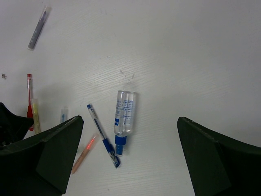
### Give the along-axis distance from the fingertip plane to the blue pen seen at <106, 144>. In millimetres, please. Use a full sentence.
The along-axis distance from the fingertips to the blue pen seen at <106, 144> works out to 67 mm.

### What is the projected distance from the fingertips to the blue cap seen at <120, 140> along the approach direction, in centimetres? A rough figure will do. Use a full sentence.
Moving straight along its axis, the tool tip reaches the level of the blue cap seen at <120, 140> after 6 cm.

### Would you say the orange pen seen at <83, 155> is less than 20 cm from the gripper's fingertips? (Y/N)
N

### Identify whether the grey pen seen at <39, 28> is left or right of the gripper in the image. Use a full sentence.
To center on the grey pen seen at <39, 28>, the arm must translate left.

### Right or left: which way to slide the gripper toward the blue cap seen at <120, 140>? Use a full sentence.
Horizontally, the blue cap seen at <120, 140> is offset from the gripper to the left.

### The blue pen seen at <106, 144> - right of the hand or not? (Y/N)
N

